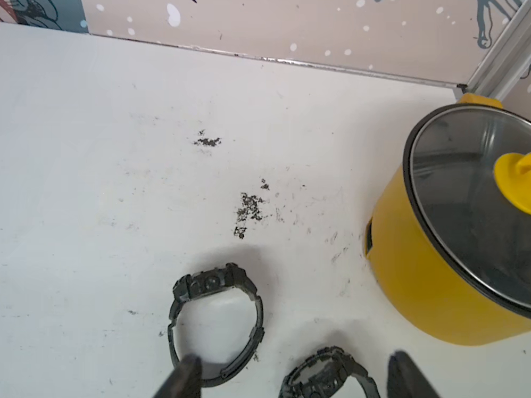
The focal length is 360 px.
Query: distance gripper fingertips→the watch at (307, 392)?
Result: Around 17.4 cm.
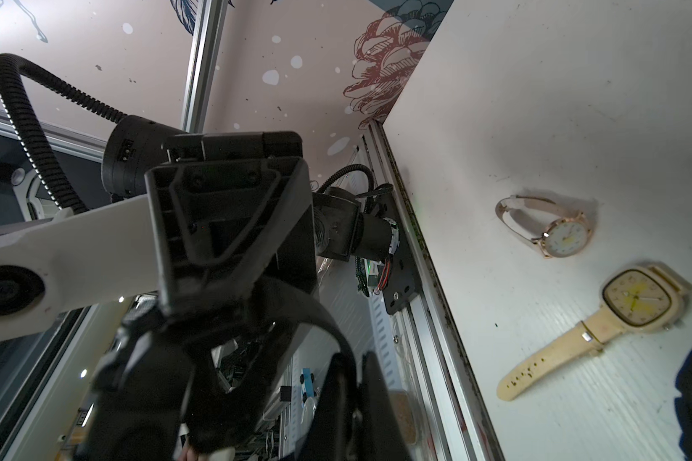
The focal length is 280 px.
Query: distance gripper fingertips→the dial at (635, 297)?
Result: Around 19.0 cm.
